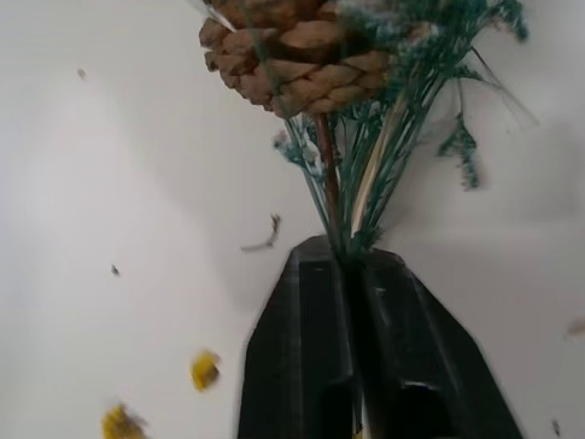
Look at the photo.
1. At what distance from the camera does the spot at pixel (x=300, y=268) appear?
The spot at pixel (x=300, y=268) appears at a camera distance of 8.6 cm.
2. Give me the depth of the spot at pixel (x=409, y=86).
From where the picture was taken, the spot at pixel (x=409, y=86) is about 8.4 cm away.
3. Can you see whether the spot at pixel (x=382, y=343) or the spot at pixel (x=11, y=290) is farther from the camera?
Comparing the spot at pixel (x=11, y=290) and the spot at pixel (x=382, y=343), the more distant object is the spot at pixel (x=11, y=290).
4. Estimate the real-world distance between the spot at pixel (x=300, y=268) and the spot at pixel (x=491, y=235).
The Euclidean distance from the spot at pixel (x=300, y=268) to the spot at pixel (x=491, y=235) measures 5.0 cm.
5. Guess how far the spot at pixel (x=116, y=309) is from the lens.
The photo places the spot at pixel (x=116, y=309) at a depth of 11.6 cm.
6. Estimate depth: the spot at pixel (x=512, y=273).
Seen from the camera, the spot at pixel (x=512, y=273) lies at a depth of 10.9 cm.
